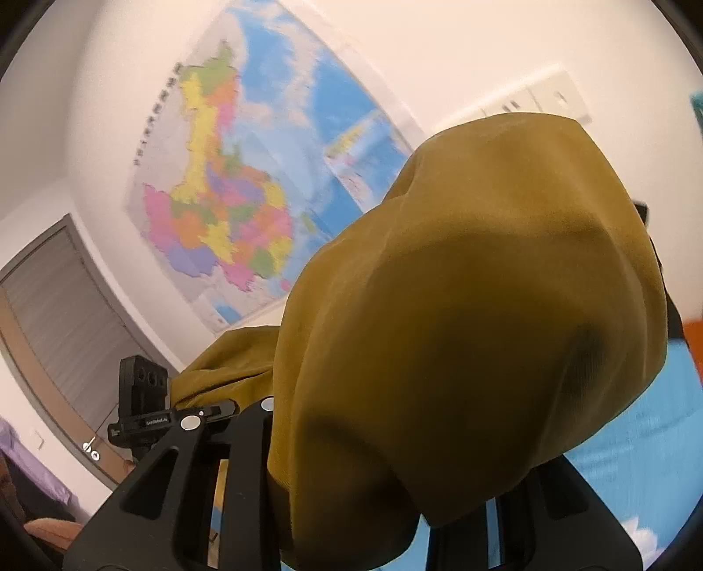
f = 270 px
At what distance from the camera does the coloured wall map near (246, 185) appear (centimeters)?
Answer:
Approximately 47.7 centimeters.
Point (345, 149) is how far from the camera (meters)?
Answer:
Approximately 0.386 meters.
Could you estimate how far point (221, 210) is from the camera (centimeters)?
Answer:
Approximately 53.6 centimeters.
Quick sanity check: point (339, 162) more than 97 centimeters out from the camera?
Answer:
No.
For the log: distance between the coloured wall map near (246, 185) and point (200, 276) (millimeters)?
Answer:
Approximately 382 millimeters.
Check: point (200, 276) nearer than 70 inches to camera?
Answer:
Yes.
